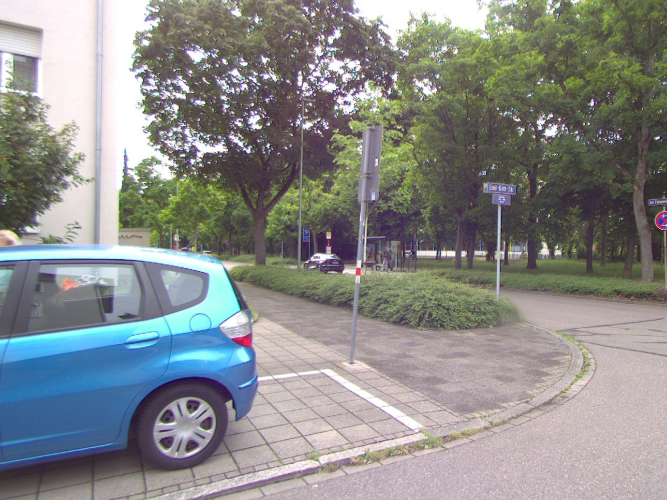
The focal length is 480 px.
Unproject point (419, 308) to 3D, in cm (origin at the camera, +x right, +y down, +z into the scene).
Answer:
(173, 113, 942)

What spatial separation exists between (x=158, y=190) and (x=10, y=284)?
259 ft

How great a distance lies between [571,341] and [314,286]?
7.80 m

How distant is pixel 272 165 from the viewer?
2164 centimetres

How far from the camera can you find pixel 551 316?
1075 cm

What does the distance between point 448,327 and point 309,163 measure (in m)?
16.0

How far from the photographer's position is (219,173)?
28.0m

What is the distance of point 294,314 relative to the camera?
10.4m

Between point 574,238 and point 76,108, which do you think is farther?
point 574,238

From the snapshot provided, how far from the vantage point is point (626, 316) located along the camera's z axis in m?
10.6

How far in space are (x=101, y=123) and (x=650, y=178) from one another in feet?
70.2

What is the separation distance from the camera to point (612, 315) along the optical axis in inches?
421

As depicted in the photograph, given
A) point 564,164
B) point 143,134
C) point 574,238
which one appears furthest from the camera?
point 574,238

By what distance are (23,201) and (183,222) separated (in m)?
39.2

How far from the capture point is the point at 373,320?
9.65 meters

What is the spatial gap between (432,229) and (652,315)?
2510 cm

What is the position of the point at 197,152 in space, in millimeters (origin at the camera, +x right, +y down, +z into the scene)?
(-5989, -4199, 22134)

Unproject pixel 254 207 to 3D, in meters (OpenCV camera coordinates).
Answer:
(-3.94, -2.09, 24.87)

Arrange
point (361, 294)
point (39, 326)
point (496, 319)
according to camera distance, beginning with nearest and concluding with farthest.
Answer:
point (39, 326) → point (496, 319) → point (361, 294)

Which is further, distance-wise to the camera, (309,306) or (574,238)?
(574,238)

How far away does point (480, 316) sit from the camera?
9.70 metres

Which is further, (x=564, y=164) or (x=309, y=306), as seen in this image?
(x=564, y=164)

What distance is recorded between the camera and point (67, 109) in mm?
11163
